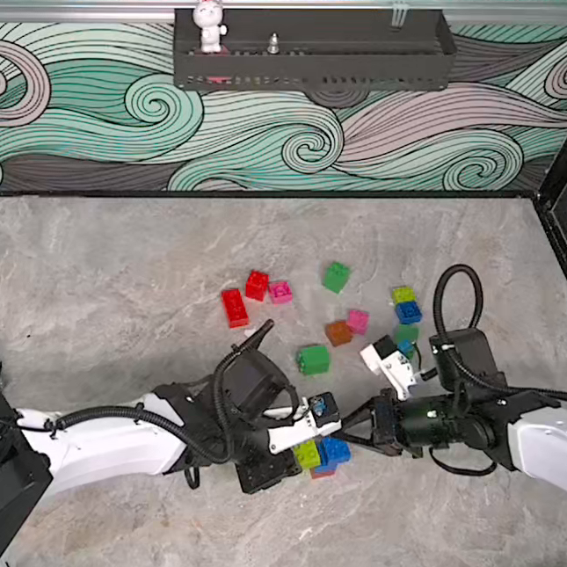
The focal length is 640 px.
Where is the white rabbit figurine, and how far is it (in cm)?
(207, 10), 90.6 cm
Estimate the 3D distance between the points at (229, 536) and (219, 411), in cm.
25.5
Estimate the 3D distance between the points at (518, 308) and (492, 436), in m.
0.48
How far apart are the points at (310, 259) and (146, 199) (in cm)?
33.6
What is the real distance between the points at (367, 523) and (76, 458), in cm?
50.6
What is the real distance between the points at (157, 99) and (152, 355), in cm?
44.6
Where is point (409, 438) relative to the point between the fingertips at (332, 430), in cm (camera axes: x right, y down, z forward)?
7.8, -1.1, -7.2
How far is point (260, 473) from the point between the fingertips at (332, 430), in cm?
12.8
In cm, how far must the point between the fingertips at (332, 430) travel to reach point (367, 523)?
13.6
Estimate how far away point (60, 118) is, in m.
1.16
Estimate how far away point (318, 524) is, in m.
0.84
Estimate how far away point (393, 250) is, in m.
1.15
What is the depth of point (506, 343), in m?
1.02
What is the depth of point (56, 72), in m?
1.07
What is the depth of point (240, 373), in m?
0.69
